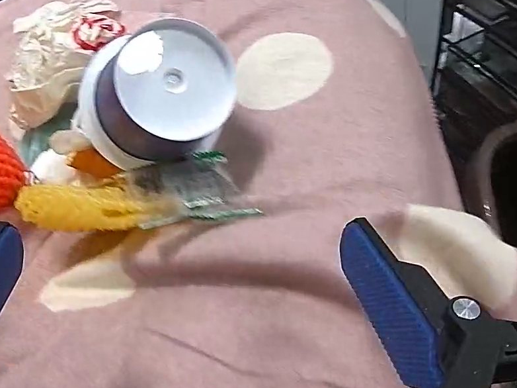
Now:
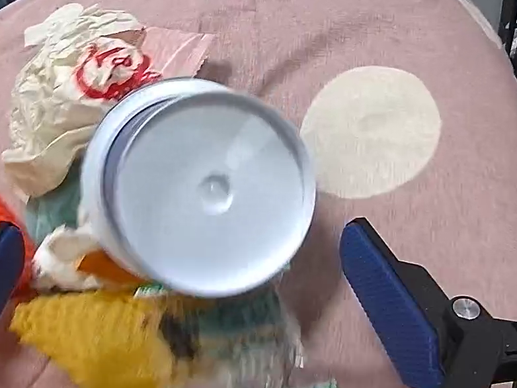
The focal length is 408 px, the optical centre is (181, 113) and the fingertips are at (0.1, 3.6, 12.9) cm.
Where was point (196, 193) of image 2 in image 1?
[162, 81]
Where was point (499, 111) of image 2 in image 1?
[382, 61]
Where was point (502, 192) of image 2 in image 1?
[378, 104]
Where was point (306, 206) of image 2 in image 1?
[231, 92]
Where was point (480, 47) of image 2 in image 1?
[374, 25]
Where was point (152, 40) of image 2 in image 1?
[126, 18]
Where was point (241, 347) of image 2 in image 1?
[192, 183]
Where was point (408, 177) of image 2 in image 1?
[307, 95]
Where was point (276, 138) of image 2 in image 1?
[213, 52]
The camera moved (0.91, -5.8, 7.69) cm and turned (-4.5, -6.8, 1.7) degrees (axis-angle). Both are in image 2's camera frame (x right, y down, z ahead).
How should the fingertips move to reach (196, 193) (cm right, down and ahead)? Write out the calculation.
Match in image 1: (162, 81)
Lens distortion: small
Without the rotation = (162, 81) rotated by (4.5, 6.8, -1.7) degrees = (209, 48)
Shift in y = 48 - 193 = -145 px
Pixels from centre = 48 - 113 = -65 px
Depth = (focal length * move down - pixels from centre * move ahead) / shift = (408 * (-5.8) - (-65) * 7.69) / (-145) = (-2366.4 - (-499.85)) / (-145) = -1866.55 / (-145) = 12.9 cm
Right of the camera = (x - centre x) * depth / focal length = (196 - 181) * 12.9 / 408 = 0.5 cm
Down from the camera = (y - centre y) * depth / focal length = (193 - 113) * 12.9 / 408 = 2.5 cm
Offset = (right, down, depth) - fingertips = (0.5, 2.5, 12.9) - (0.1, 3.6, 12.9) = (0.4, -1.1, 0.0) cm
Between the fingers? maybe
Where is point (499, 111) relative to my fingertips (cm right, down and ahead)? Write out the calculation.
Match in image 1: (382, 61)
Lens distortion: too large to triangulate
Depth ≈ 15.6 cm
Right of the camera ≈ 15.7 cm
Down from the camera ≈ -0.1 cm
Offset = (right, down, depth) - fingertips = (15.7, -0.1, 15.6) - (0.1, 3.6, 12.9) = (15.6, -3.7, 2.7) cm
Between the fingers? no
